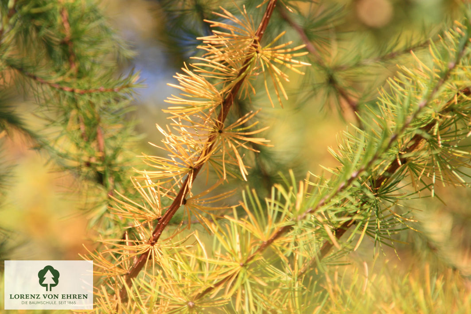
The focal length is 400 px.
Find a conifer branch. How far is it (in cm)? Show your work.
Location: (361, 172)
Edge pixels: (197, 298), (469, 42)
Apparent size = √((469 - 197)² + (298 - 42)²) = 374 px
Actual size ≈ 21.0 cm
Depth = focal length · actual size / apparent size = 400 · 21.0 / 374 = 22.5 cm
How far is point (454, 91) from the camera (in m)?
0.22
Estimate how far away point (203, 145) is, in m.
0.29
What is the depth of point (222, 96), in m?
0.29
